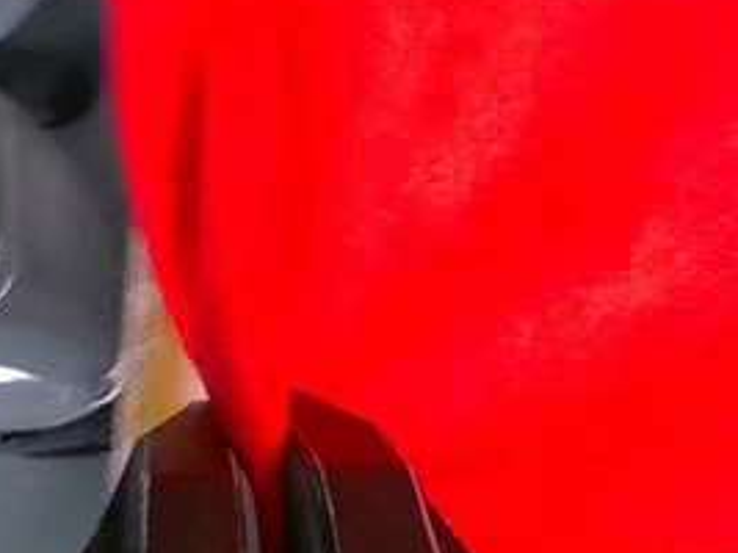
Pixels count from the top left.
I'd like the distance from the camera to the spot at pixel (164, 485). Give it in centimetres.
About 7.5 centimetres from the camera.
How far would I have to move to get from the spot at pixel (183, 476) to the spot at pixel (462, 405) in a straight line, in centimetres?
About 4.4 centimetres, straight-line.
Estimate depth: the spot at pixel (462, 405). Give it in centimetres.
I'd estimate 11.4 centimetres.
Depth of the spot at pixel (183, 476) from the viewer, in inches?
3.0 inches, roughly.
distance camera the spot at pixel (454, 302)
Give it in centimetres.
11.4 centimetres from the camera.
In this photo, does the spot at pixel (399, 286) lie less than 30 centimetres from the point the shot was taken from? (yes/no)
Yes.
